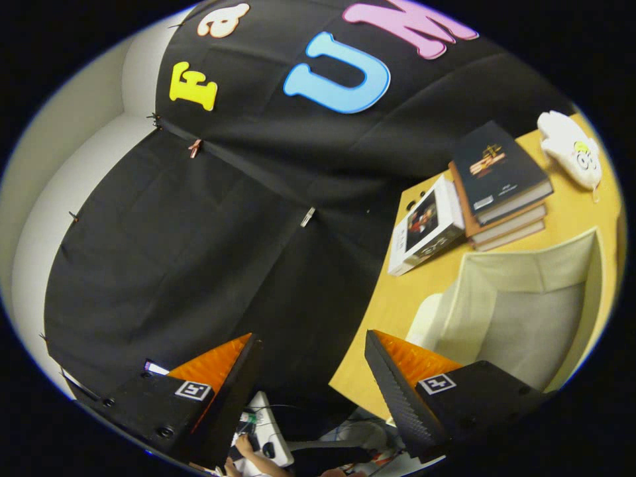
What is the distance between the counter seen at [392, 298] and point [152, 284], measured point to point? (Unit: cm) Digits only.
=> 88.1
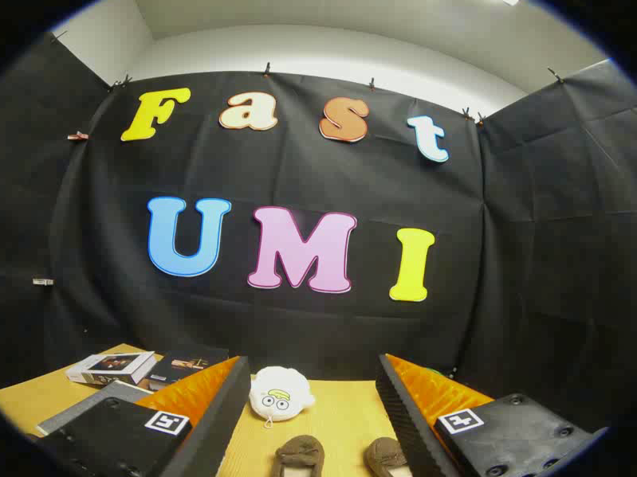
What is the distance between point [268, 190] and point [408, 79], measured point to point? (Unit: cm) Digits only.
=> 103.1
